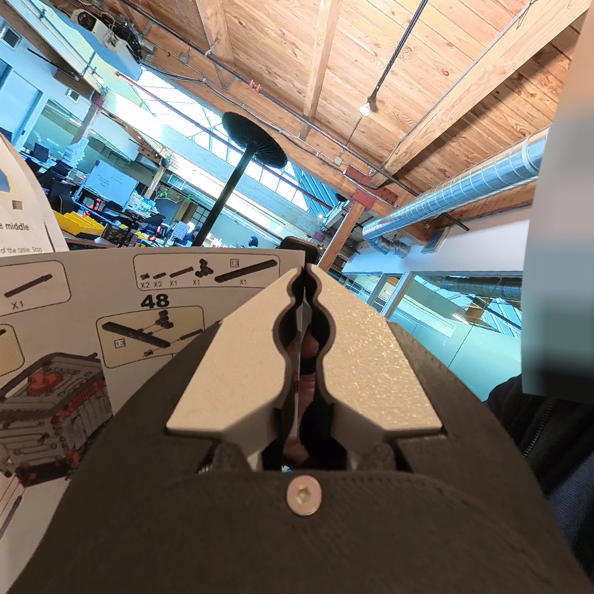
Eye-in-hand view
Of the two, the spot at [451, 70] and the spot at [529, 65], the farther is the spot at [451, 70].
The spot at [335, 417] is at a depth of 0.07 m.
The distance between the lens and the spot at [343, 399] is 0.07 m.
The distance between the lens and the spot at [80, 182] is 4.76 m.
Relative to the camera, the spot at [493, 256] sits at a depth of 2.86 m.
